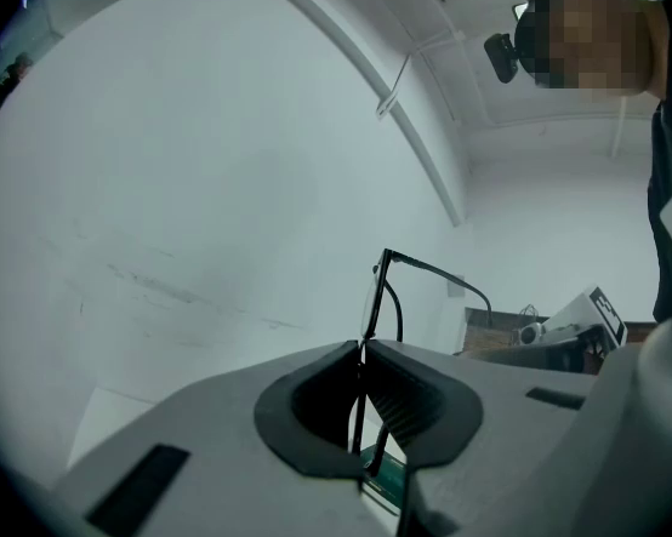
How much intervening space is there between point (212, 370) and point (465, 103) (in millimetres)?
2480

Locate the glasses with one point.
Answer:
(382,283)

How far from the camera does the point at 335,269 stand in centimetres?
60.5

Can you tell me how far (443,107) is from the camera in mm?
1081

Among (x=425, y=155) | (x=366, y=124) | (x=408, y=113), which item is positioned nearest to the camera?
(x=366, y=124)

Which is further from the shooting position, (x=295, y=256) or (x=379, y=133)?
(x=379, y=133)

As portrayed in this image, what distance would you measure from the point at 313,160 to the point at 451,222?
1400 millimetres

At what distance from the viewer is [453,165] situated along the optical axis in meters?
1.204

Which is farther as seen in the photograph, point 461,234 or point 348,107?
point 461,234

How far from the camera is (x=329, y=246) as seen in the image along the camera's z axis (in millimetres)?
580

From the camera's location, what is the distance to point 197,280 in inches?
14.10

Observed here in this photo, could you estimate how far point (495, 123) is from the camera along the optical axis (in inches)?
42.38

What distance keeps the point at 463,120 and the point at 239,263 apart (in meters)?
2.267

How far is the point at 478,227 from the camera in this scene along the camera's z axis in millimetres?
1383

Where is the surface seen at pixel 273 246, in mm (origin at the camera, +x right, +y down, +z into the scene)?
(-163, -55, 465)

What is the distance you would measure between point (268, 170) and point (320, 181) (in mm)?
167

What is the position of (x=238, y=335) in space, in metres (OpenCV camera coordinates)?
(-0.245, 0.168, 0.429)

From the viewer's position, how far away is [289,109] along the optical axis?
41.8 cm
